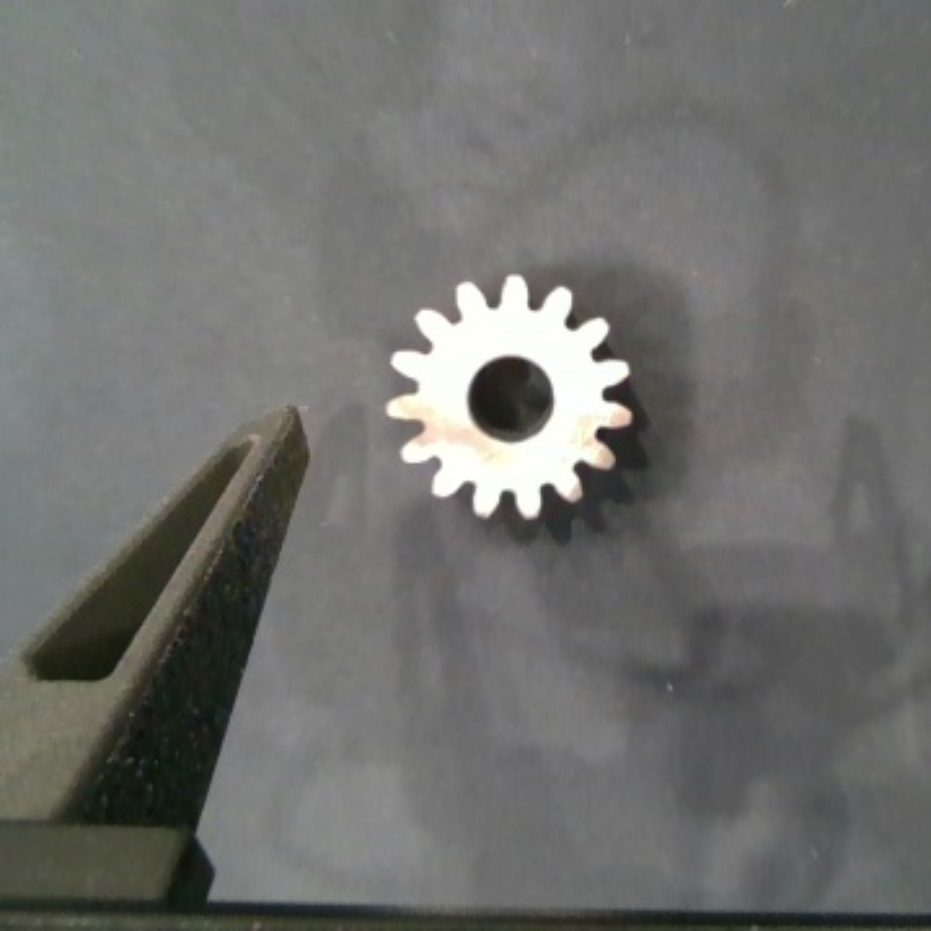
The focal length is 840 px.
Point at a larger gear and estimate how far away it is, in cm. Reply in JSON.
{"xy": [505, 402], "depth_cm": 16.4}
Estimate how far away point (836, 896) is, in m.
0.195
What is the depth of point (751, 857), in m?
0.192
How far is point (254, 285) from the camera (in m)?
0.166
